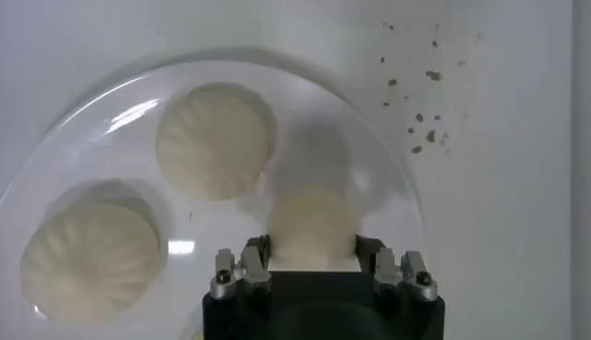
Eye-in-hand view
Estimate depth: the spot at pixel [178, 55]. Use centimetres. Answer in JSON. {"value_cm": 24.4}
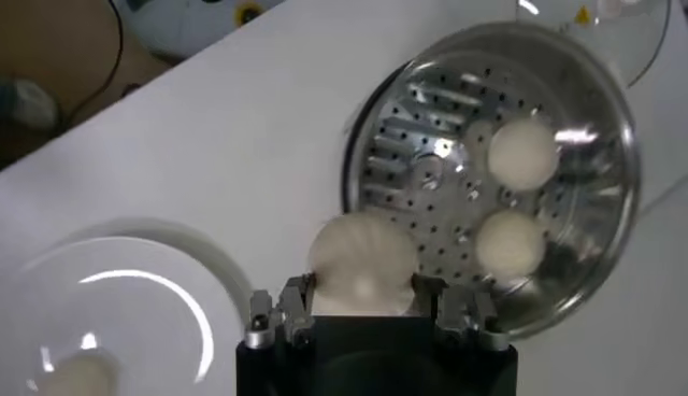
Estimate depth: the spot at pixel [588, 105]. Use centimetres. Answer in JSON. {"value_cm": 37.4}
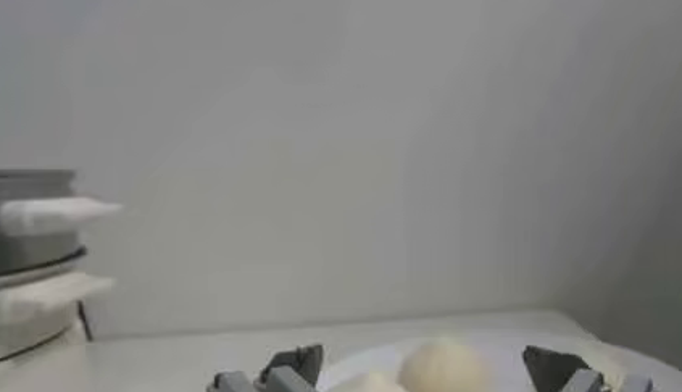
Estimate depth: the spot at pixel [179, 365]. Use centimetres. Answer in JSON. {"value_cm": 56.6}
